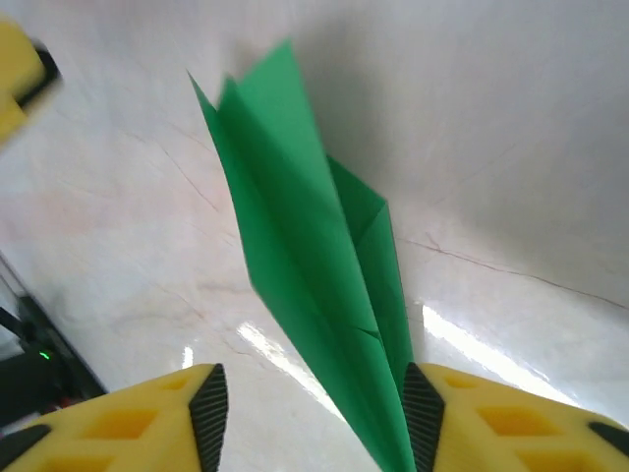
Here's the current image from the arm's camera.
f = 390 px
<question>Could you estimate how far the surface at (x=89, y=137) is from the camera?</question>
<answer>10.5 in.</answer>
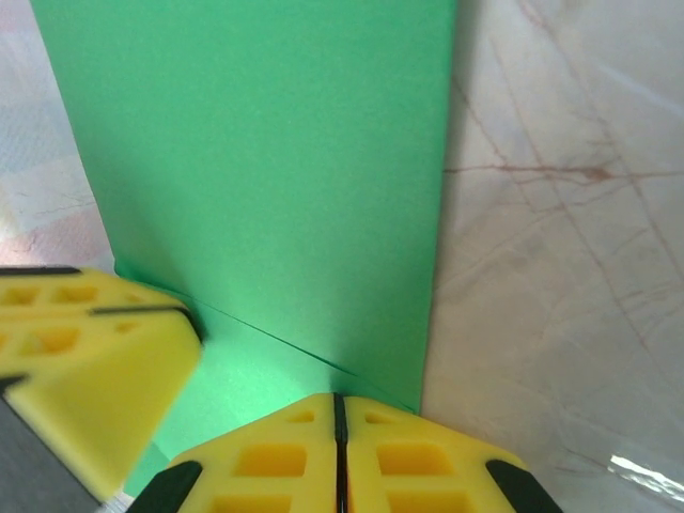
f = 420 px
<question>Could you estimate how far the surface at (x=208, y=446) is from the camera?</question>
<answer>2.7 in.</answer>
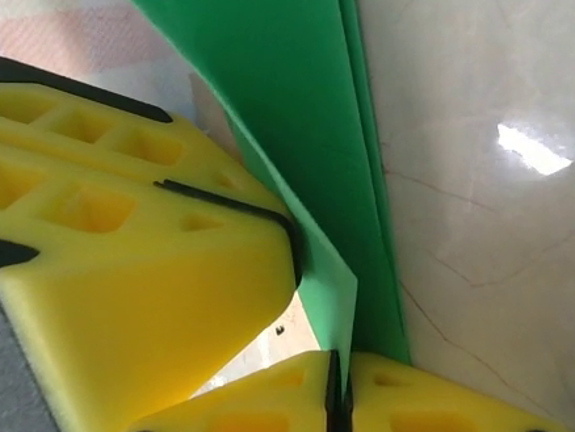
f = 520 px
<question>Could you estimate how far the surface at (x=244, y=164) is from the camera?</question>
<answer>3.7 in.</answer>
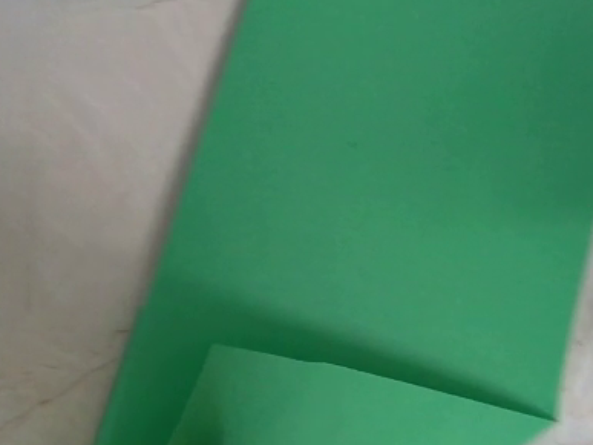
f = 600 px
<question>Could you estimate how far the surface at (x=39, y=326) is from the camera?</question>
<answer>3.8 in.</answer>
